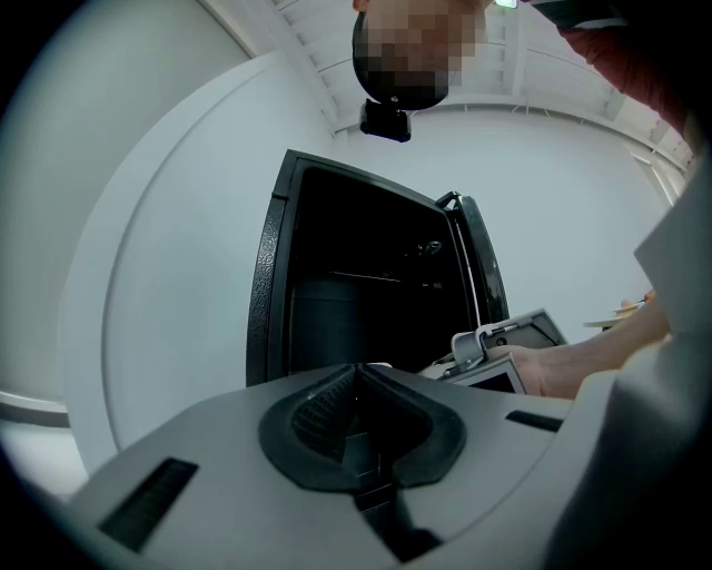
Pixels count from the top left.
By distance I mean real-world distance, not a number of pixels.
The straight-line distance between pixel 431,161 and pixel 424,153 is 117 mm.
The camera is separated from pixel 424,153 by 1061 mm.
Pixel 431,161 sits 1030 mm from the camera.
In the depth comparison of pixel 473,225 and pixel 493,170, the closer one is pixel 473,225.
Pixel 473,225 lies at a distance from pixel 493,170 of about 1099 mm.
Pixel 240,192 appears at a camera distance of 493 mm.
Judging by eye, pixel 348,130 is 1363 mm from the camera.
